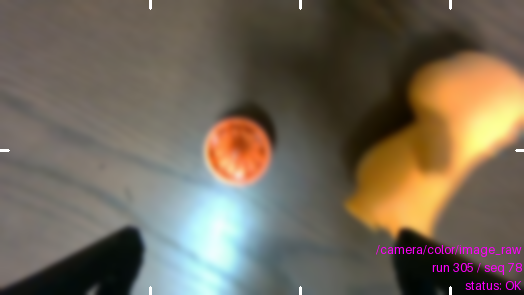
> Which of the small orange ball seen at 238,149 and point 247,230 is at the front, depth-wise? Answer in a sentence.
Comparing the small orange ball seen at 238,149 with point 247,230, the nearer to the camera is the small orange ball seen at 238,149.
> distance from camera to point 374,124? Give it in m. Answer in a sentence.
The camera sees point 374,124 at a depth of 0.221 m.
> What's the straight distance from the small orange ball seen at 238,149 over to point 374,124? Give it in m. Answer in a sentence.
The distance separating the small orange ball seen at 238,149 and point 374,124 is roughly 0.115 m.
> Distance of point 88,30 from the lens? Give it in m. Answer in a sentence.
The camera sees point 88,30 at a depth of 0.215 m.
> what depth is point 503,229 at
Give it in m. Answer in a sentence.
Point 503,229 is at a depth of 0.231 m.
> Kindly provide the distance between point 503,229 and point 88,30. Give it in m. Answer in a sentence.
The distance of point 503,229 from point 88,30 is about 0.392 m.
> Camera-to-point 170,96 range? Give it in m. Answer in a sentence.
Seen from the camera, point 170,96 lies at a depth of 0.221 m.
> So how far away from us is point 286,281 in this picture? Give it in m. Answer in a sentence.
Point 286,281 is at a depth of 0.242 m.
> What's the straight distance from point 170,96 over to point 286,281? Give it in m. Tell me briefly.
Straight-line distance, point 170,96 to point 286,281: 0.193 m.
